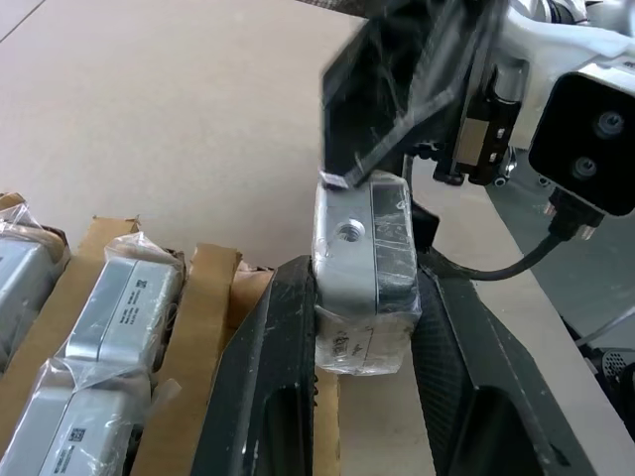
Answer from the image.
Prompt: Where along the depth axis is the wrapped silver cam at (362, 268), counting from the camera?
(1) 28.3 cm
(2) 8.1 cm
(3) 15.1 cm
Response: 2

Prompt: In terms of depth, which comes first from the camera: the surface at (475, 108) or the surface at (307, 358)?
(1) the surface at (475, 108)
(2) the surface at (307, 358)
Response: 2

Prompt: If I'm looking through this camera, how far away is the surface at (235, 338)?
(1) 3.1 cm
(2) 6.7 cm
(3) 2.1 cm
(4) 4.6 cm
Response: 2

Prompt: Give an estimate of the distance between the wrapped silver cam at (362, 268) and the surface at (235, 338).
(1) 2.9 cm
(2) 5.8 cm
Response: 1

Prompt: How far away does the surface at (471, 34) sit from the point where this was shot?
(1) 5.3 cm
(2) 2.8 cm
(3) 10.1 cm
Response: 3

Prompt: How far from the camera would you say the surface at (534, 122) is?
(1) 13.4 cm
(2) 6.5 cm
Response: 1

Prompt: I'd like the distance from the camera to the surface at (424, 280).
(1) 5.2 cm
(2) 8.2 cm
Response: 2

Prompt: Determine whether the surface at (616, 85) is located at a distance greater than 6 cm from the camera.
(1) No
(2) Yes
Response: 2

